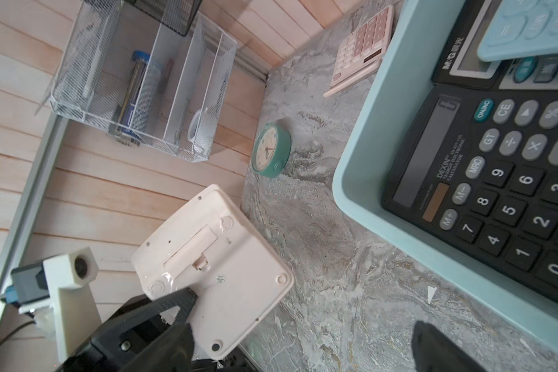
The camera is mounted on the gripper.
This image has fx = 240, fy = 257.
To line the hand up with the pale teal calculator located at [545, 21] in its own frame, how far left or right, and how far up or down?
6.4 inches to the right / 4.6 inches up
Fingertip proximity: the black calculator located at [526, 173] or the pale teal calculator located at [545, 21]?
the black calculator
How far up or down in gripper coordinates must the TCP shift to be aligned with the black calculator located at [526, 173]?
1.2 inches up
